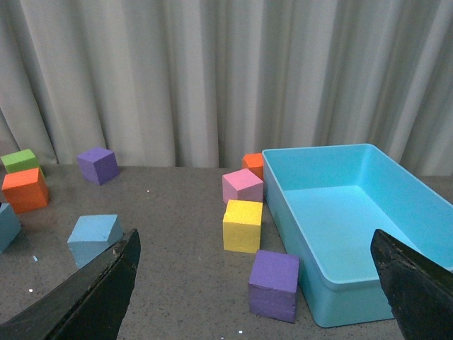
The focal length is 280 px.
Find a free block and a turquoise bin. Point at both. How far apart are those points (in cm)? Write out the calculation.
Free block: pixel (272, 282), depth ~ 34.1 cm
Turquoise bin: pixel (330, 195), depth ~ 61.0 cm
Difference in the image plane ~ 19.0 cm
Depth difference = 61.0 - 34.1 = 26.9 cm
Straight-line distance = sqrt(difference in the image plane**2 + depth difference**2) = sqrt(19.0**2 + 26.9**2) = 32.9 cm
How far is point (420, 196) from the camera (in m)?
0.462
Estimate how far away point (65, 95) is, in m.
0.625
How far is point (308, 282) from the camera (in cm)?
36.2
